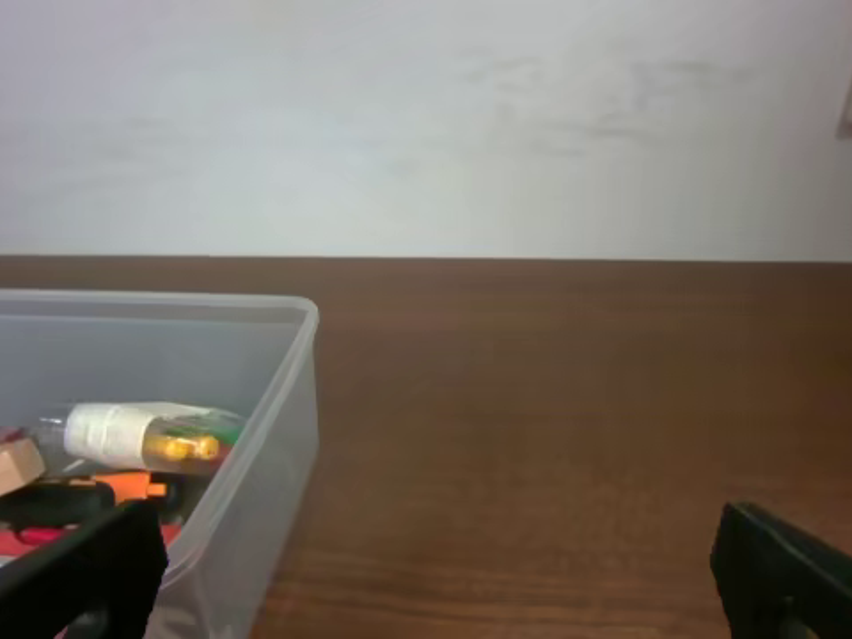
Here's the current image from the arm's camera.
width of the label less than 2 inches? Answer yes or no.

Yes

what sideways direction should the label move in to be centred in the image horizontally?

Right

